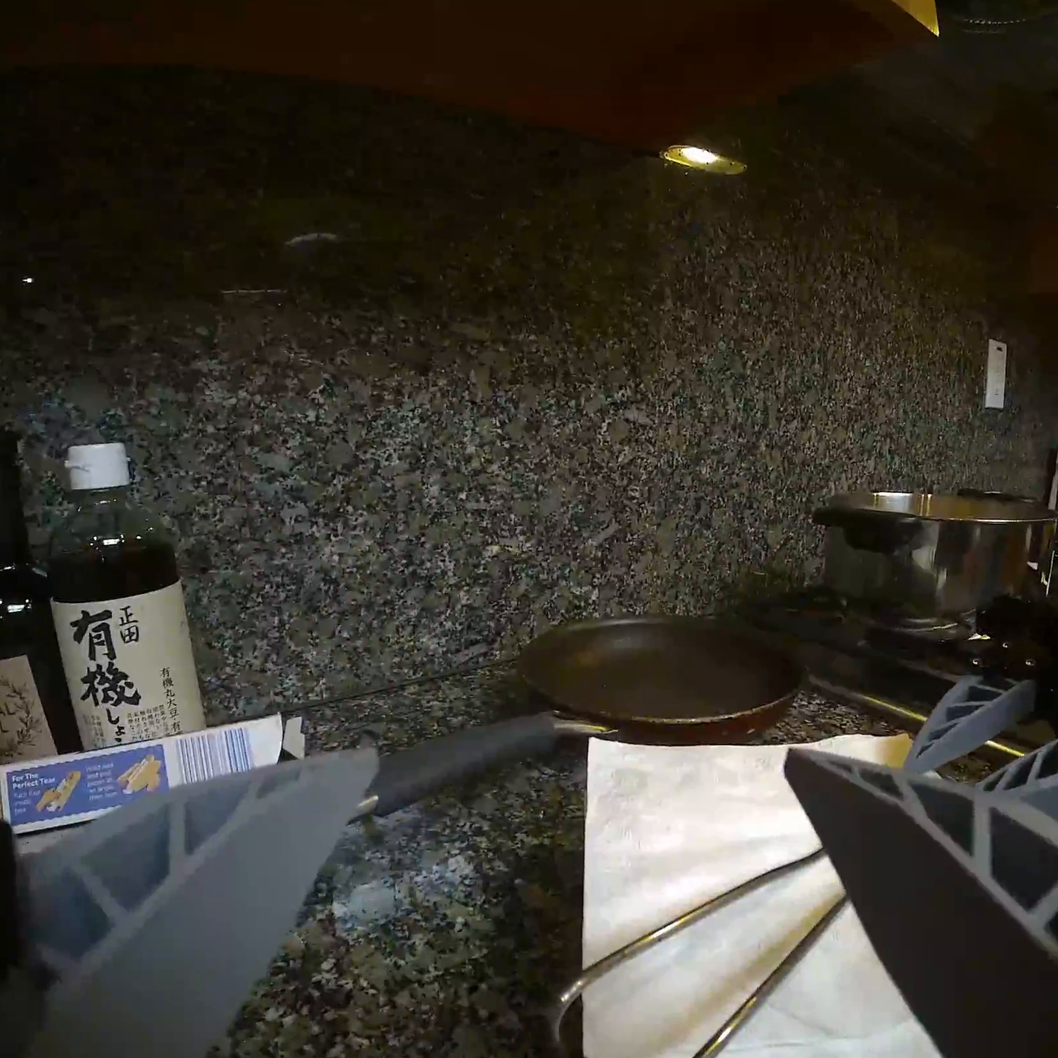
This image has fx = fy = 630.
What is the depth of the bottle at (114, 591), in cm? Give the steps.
Real size ≈ 6.5 cm
Endpoints: (51, 602), (180, 581)
Apparent size = sqrt((180 - 51)^2 + (602 - 581)^2) = 131 px
Distance = focal length * real size / apparent size = 630 * 6.5 / 131 = 31.3 cm
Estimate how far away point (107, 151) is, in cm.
32.4
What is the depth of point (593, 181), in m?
0.52
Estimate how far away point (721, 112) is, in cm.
46.1
